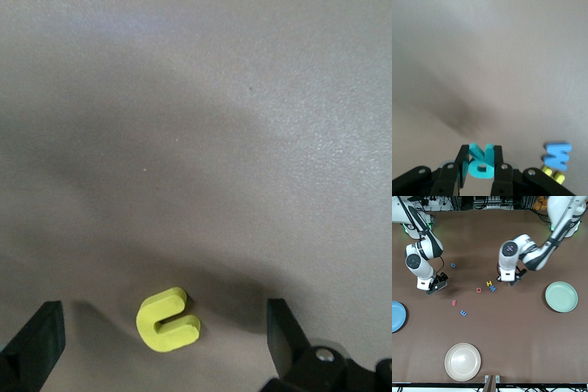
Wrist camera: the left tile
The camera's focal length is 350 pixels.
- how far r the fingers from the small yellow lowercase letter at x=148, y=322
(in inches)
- 0.8 inches
